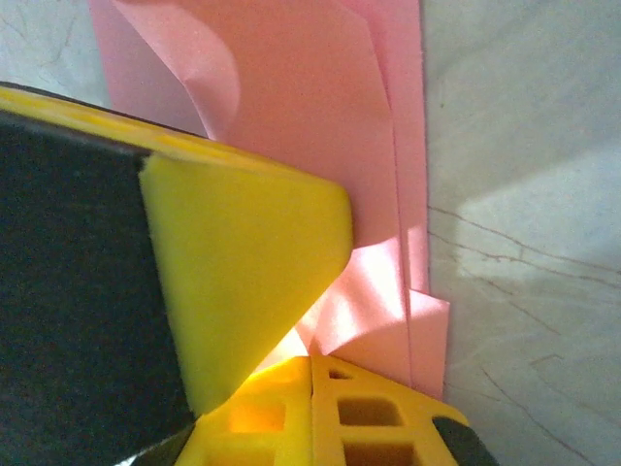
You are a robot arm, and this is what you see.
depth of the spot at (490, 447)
7.0 cm
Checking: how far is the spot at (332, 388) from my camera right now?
7.3 cm
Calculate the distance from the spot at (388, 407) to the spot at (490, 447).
2.0 cm
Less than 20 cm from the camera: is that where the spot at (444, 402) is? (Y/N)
Y
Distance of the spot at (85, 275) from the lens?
4.0 cm
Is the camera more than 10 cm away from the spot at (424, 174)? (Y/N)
N
